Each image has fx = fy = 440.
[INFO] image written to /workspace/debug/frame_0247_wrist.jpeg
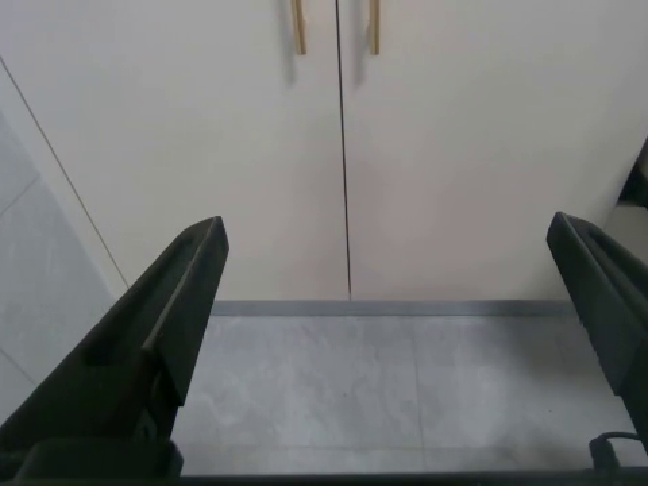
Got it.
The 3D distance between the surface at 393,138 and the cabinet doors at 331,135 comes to 7.9 centimeters.
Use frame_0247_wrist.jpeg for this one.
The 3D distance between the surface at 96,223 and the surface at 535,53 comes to 63.9 centimeters.
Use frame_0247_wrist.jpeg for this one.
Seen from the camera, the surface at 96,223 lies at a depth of 68.7 centimeters.
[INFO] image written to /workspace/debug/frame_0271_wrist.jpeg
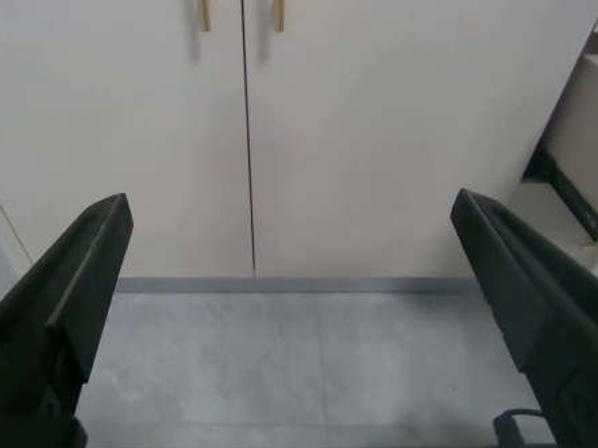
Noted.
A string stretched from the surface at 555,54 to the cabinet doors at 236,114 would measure 38.4 centimeters.
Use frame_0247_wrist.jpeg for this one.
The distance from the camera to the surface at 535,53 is 47.6 centimeters.
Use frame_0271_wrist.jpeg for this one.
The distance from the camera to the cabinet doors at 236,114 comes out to 55.9 centimeters.
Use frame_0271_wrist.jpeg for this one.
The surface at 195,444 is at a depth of 68.8 centimeters.
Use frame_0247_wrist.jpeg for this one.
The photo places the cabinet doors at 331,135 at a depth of 56.6 centimeters.
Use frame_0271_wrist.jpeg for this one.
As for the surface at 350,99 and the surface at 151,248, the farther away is the surface at 151,248.
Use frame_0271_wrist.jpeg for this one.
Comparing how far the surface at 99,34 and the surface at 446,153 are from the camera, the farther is the surface at 446,153.
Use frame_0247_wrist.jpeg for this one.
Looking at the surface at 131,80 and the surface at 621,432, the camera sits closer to the surface at 131,80.
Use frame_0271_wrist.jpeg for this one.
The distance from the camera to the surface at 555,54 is 54.0 centimeters.
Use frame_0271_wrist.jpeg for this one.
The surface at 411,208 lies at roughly 70.4 centimeters from the camera.
